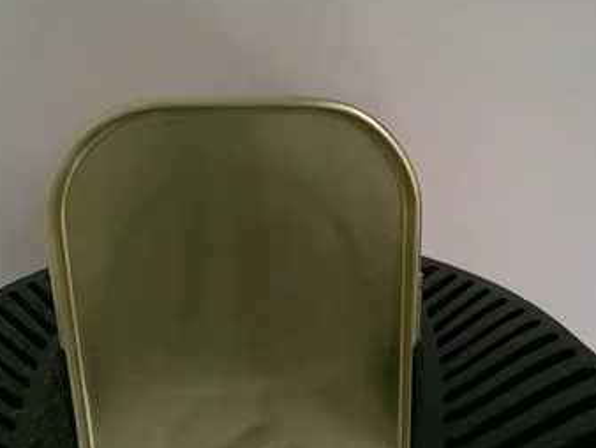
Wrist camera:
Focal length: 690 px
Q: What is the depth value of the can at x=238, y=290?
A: 106 mm.
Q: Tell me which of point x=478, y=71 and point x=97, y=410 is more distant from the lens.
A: Point x=478, y=71.
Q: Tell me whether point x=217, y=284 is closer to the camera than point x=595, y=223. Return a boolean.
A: True
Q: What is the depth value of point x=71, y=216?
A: 102 mm.
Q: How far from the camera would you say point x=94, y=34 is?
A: 155 mm.
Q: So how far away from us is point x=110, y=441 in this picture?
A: 107 mm.
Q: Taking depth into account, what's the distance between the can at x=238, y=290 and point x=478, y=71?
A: 83 mm.
